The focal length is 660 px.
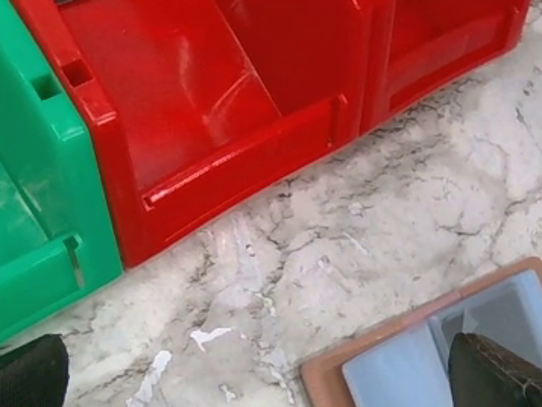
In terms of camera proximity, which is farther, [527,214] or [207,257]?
[527,214]

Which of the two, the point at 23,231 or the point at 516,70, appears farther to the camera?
the point at 516,70

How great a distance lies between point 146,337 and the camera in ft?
0.867

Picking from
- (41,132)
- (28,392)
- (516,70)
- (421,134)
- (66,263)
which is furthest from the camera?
(516,70)

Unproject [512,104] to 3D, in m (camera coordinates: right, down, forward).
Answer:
(0.140, -0.057, 0.384)

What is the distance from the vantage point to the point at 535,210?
1.221 ft

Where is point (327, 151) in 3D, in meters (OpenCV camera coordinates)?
(0.025, -0.022, 0.288)

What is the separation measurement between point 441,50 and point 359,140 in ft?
0.188

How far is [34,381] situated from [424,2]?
309mm

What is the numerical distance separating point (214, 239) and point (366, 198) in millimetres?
83

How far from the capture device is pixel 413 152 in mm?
345

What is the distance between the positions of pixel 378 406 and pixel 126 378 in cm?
11.0

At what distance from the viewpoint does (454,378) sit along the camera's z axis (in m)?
0.144

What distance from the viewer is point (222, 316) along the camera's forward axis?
0.919ft

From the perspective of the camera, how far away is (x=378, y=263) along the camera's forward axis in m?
0.319

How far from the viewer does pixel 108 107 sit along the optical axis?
0.652ft

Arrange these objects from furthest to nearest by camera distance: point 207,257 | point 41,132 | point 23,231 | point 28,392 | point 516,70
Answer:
1. point 516,70
2. point 207,257
3. point 23,231
4. point 41,132
5. point 28,392

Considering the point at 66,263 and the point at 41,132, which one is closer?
the point at 41,132

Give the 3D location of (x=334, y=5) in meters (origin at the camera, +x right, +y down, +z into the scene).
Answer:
(0.024, -0.074, 0.256)

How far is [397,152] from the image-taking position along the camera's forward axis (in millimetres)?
341

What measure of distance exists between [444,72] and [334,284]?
11.5 centimetres

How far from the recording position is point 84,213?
0.691ft

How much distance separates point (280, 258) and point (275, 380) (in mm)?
54
